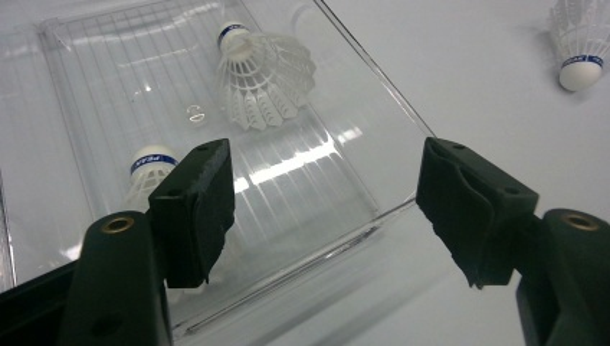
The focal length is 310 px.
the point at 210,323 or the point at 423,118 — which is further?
the point at 423,118

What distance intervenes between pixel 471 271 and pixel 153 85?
224 mm

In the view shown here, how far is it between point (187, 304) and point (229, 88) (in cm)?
14.4

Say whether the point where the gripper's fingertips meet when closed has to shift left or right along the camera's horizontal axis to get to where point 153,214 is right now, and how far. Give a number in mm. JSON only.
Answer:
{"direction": "left", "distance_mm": 41}

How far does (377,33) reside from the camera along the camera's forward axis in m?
0.28

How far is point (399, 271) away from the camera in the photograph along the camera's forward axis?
0.602 feet

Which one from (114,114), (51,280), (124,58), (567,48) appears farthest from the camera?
(567,48)

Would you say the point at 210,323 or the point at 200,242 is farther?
the point at 210,323

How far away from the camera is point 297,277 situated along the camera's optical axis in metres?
0.17

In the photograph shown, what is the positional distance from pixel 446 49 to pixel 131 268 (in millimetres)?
301

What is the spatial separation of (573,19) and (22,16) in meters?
0.44

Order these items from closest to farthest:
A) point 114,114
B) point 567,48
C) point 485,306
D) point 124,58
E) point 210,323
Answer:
point 210,323 → point 485,306 → point 114,114 → point 124,58 → point 567,48

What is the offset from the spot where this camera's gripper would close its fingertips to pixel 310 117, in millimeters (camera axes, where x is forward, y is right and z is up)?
(118, -1, 35)

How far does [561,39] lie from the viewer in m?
0.27

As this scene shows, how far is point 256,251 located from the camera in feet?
0.58

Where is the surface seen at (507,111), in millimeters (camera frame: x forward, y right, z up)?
(253, 165, 50)

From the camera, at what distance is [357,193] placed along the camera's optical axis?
20.3 centimetres

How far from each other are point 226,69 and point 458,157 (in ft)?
0.58

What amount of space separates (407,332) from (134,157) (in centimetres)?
17.6

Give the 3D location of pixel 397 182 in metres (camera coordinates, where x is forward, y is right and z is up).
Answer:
(0.210, 0.062, -0.006)

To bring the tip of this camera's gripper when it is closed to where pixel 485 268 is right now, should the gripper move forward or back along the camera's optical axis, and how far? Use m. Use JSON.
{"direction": "back", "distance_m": 0.029}

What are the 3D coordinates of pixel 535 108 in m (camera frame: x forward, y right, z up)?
(0.259, 0.193, 0.054)

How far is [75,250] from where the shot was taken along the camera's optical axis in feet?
0.55

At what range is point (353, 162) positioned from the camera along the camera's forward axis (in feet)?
0.70

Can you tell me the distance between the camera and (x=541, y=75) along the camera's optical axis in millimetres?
279

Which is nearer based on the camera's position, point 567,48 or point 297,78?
point 297,78

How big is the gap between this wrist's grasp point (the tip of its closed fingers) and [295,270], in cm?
9.2
